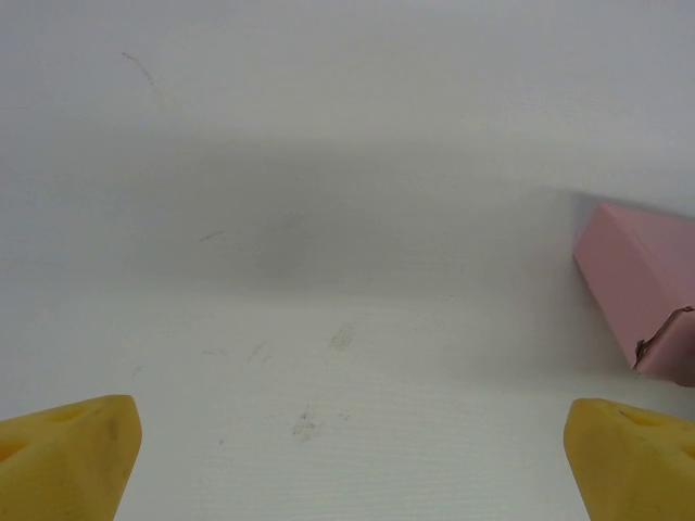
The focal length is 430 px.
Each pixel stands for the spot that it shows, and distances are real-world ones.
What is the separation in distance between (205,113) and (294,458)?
0.731 feet

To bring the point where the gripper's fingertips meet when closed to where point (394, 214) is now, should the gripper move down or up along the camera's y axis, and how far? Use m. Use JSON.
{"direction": "up", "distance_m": 0.065}

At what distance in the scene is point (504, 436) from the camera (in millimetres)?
244

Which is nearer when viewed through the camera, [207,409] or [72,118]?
[207,409]

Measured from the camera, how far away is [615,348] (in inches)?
10.52

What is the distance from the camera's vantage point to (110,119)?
276 mm

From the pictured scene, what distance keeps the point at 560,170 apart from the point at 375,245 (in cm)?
14.9

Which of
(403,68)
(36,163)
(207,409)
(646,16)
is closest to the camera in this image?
(207,409)

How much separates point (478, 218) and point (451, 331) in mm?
79

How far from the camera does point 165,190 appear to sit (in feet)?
0.870

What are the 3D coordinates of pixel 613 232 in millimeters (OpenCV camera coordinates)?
(158, -16, 248)

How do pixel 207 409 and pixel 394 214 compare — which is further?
pixel 394 214

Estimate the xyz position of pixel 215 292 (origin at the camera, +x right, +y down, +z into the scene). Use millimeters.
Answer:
(-75, 19, 250)

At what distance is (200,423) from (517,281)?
0.683 feet

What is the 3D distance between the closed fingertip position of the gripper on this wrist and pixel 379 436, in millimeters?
158

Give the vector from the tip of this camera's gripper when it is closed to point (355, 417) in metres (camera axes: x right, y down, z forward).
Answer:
(0.005, 0.053, 0.145)

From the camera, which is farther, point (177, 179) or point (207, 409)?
point (177, 179)

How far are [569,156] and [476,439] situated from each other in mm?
208

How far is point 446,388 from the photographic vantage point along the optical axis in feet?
0.816

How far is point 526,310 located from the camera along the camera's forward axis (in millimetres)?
268

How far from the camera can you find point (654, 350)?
20.5 centimetres

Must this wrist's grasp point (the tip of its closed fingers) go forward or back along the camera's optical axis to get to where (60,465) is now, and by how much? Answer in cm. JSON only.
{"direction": "back", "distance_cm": 2.3}

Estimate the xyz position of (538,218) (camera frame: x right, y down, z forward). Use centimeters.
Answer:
(13.2, -2.8, 28.8)

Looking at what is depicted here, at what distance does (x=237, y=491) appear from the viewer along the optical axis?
0.221 metres

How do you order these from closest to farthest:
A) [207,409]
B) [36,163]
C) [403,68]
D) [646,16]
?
[207,409], [36,163], [403,68], [646,16]

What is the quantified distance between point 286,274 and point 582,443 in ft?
0.635

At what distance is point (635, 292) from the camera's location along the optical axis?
0.223m
